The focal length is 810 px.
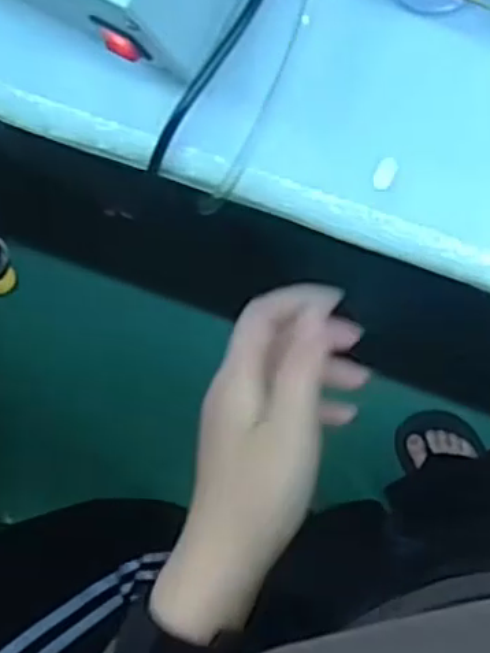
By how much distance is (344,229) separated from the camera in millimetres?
445

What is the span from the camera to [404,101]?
436mm

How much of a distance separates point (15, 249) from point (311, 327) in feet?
3.564

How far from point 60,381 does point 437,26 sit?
1.112 meters

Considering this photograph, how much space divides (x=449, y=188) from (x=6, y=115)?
262 mm

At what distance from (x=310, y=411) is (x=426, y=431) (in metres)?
0.856

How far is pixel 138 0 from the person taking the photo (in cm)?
37.7

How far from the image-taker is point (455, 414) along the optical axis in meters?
1.114

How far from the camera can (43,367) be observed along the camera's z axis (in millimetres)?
1407

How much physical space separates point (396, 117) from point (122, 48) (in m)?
0.149

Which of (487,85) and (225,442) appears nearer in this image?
(225,442)

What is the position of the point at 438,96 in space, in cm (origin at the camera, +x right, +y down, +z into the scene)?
(10.4, -12.3, 43.4)

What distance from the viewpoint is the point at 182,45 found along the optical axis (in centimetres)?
43.5

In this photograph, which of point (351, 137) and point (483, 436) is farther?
point (483, 436)

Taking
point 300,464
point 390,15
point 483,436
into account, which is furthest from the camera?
point 483,436

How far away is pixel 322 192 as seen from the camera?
447 millimetres

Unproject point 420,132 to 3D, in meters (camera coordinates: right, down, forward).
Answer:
(0.095, -0.104, 0.435)

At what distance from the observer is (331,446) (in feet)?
3.601

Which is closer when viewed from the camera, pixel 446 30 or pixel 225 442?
pixel 225 442

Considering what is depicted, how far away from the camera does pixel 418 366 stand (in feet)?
3.675

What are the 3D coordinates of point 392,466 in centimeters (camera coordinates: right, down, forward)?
(20.8, 19.7, 111.8)

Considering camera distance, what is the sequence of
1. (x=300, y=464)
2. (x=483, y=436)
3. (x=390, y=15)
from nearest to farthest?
(x=300, y=464), (x=390, y=15), (x=483, y=436)
